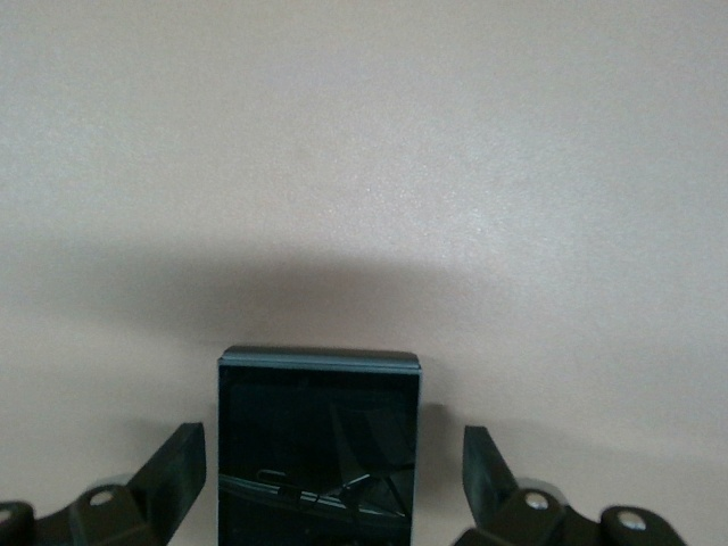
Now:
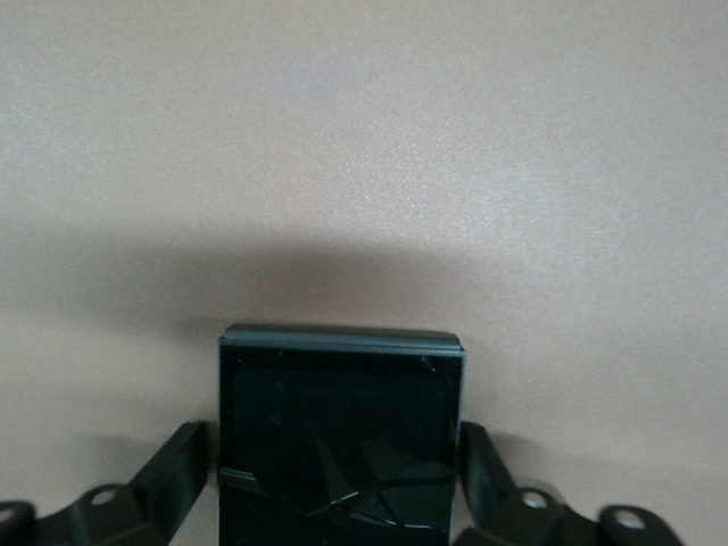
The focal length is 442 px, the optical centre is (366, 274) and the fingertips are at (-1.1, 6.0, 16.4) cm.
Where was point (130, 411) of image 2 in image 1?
[145, 397]
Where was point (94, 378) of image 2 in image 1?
[112, 369]
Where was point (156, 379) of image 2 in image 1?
[168, 372]
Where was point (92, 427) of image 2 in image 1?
[109, 409]
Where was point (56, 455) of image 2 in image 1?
[77, 433]
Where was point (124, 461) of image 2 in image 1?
[140, 440]
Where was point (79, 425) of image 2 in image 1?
[96, 408]
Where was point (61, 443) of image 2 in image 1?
[83, 422]
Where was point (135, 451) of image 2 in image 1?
[150, 431]
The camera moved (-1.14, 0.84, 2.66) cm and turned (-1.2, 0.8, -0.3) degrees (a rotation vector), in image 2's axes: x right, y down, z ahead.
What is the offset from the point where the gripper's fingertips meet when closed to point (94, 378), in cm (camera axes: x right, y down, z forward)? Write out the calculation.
Match in image 1: (112, 369)
Lens distortion: too large to triangulate
Depth ≈ 14.4 cm
Right of the camera = (x - centre x) * depth / focal length = (94 - 366) * 14.4 / 442 = -8.9 cm
Down from the camera = (y - centre y) * depth / focal length = (378 - 274) * 14.4 / 442 = 3.4 cm
Offset = (right, down, depth) - fingertips = (-8.9, 3.4, 14.4) - (-1.1, 6.0, 16.4) = (-7.8, -2.6, -2.0) cm
Between the fingers? no
